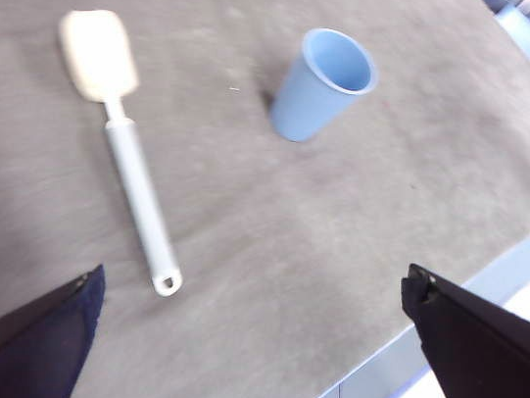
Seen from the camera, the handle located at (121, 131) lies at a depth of 40 centimetres.
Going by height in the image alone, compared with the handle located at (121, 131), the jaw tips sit lower.
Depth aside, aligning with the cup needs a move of 8 centimetres to the right and 2 centimetres up.
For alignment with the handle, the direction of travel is left.
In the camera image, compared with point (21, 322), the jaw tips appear higher.
